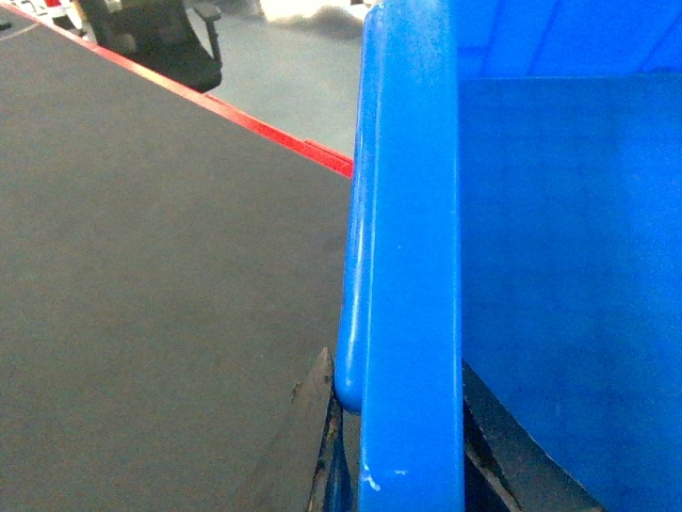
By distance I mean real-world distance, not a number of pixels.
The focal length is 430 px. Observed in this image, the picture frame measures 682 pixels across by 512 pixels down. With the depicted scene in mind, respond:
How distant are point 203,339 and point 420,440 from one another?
402 mm

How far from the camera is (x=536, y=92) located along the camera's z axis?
0.260 metres

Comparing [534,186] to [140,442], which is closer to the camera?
[534,186]

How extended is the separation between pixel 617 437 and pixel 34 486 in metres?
0.414

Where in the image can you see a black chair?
[160,37]

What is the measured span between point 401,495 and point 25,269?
24.30 inches

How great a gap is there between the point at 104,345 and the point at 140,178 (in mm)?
302

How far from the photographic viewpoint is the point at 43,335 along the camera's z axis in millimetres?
448

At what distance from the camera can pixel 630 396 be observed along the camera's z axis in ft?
0.682

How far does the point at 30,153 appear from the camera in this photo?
0.720 meters

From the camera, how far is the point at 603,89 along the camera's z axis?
257 millimetres

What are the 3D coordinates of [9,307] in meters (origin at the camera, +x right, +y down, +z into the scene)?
(-0.385, 0.048, 0.480)

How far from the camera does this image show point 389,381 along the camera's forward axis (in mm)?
65

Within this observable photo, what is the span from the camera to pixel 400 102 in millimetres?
79

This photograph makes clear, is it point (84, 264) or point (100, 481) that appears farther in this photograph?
point (84, 264)

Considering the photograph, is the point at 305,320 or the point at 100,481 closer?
the point at 100,481

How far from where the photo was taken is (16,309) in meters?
0.476

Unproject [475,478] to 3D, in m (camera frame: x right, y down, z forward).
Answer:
(0.021, 0.036, 0.073)
